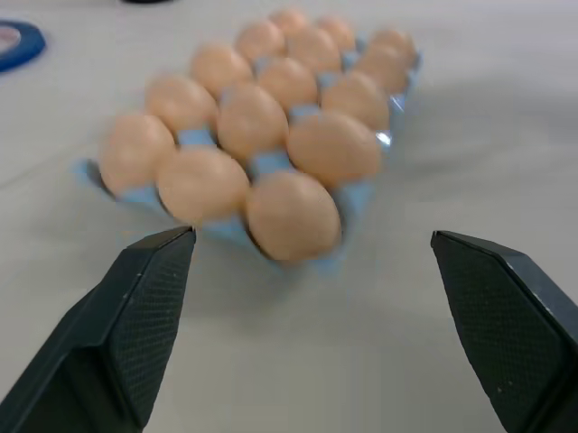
For this image, is the camera closer to the point at (186, 93) or not, when compared with the point at (461, 285)? Return JSON. -> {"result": false}
Let me check the distance from the point at (162, 188) to the point at (461, 285). Measure in inches. Return JSON. -> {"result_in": 5.2}
Let me know the depth of the point at (162, 188). Measure in inches. Return JSON. -> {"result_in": 6.5}
Say whether the point at (134, 280) is located less than 4 inches from the camera that shot this. Return JSON. -> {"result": true}
How much is the distance from the point at (485, 330) to the point at (255, 118), in inches? Return JSON. -> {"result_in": 5.7}
Camera-to-point at (255, 118) range, in inches? Return JSON. -> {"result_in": 7.2}
Looking at this photo, is the point at (124, 185) farther from the camera than the point at (485, 330)? Return JSON. -> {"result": true}
